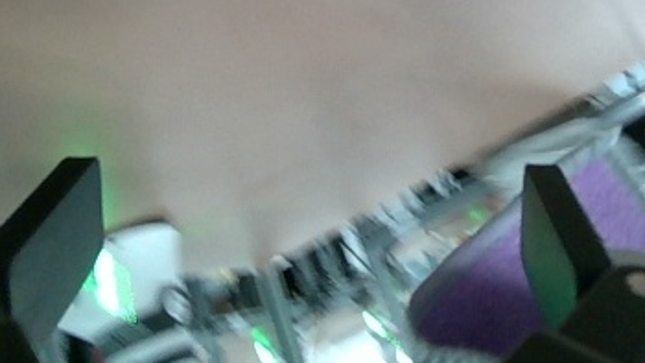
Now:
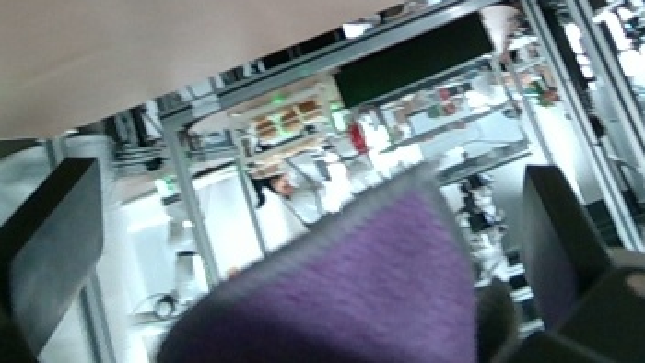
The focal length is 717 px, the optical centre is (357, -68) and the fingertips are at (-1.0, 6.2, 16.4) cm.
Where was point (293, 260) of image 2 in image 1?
[510, 224]
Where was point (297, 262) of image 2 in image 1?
[512, 226]
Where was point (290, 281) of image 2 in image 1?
[505, 246]
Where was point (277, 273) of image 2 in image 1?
[496, 238]
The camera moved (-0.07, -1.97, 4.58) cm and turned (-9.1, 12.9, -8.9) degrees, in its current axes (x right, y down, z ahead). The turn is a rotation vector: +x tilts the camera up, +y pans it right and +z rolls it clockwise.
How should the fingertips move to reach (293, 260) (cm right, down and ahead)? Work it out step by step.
Match in image 1: (510, 224)
Lens distortion: small
Corrected for the turn = (510, 224) rotated by (9.1, -12.9, 8.9) degrees = (308, 101)
Disparity in y = 101 − 260 = -159 px
Pixels from centre = 101 − (-68) = 169 px
Depth = (focal length × move down − pixels from centre × move ahead) ÷ disparity = (717 × (-1.97) − 169 × 4.58) ÷ (-159) = (-1412.49 − 774.02) ÷ (-159) = -2186.51 ÷ (-159) = 13.8 cm
Right of the camera = (x − centre x) × depth ÷ focal length = (293 − 357) × 13.8 ÷ 717 = -1.2 cm
Down from the camera = (y − centre y) × depth ÷ focal length = (260 − (-68)) × 13.8 ÷ 717 = 6.3 cm
Offset = (right, down, depth) − fingertips = (-1.2, 6.3, 13.8) − (-1.0, 6.2, 16.4) = (-0.2, 0.1, -2.6) cm
Would closing now pinch that exact spot? maybe
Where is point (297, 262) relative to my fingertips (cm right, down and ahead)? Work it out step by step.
Match in image 1: (512, 226)
Lens distortion: small
Corrected for the turn = (512, 226) rotated by (9.1, -12.9, 8.9) degrees = (309, 103)
Disparity in y = 103 − 262 = -159 px
Pixels from centre = 103 − (-68) = 171 px
Depth = (focal length × move down − pixels from centre × move ahead) ÷ disparity = (717 × (-1.97) − 171 × 4.58) ÷ (-159) = (-1412.49 − 783.18) ÷ (-159) = -2195.67 ÷ (-159) = 13.8 cm
Right of the camera = (x − centre x) × depth ÷ focal length = (297 − 357) × 13.8 ÷ 717 = -1.2 cm
Down from the camera = (y − centre y) × depth ÷ focal length = (262 − (-68)) × 13.8 ÷ 717 = 6.4 cm
Offset = (right, down, depth) − fingertips = (-1.2, 6.4, 13.8) − (-1.0, 6.2, 16.4) = (-0.2, 0.2, -2.6) cm
Would closing now pinch that exact spot? maybe
